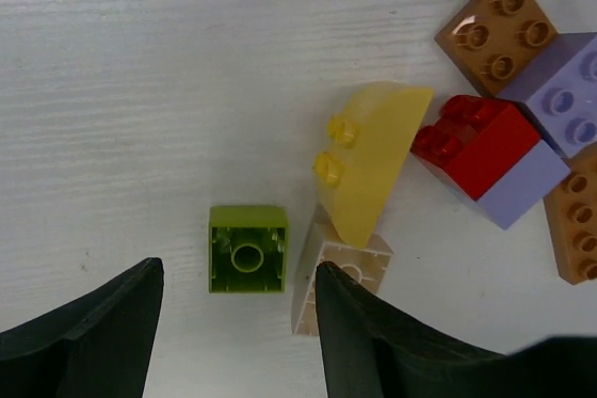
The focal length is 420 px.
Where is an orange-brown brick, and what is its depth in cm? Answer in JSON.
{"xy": [496, 33], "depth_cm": 15.3}
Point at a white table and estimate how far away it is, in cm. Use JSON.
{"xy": [75, 88], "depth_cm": 15.9}
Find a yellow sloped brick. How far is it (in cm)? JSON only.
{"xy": [368, 161], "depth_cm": 14.6}
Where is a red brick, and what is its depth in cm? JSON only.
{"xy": [469, 143], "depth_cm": 14.8}
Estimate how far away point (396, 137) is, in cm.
14.3
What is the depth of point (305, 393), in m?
0.225
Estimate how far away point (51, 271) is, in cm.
18.8
